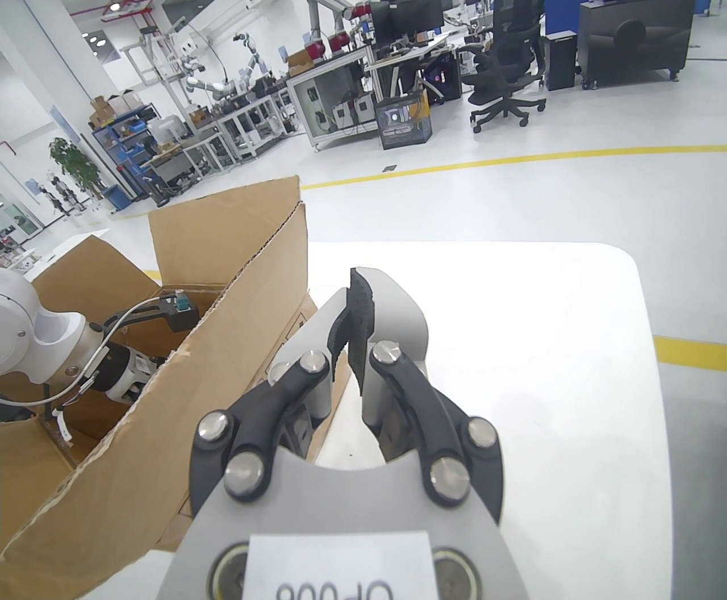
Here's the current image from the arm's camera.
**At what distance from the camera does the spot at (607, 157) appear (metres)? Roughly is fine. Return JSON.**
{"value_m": 1.56}

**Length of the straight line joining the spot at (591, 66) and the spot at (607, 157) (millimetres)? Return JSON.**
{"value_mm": 1556}

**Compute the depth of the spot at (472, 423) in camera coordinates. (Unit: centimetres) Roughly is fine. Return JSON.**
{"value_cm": 7}

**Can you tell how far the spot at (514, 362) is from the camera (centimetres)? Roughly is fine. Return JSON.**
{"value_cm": 33}

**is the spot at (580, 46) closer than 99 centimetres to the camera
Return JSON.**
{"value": false}

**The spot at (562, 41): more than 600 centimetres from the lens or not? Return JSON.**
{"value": false}

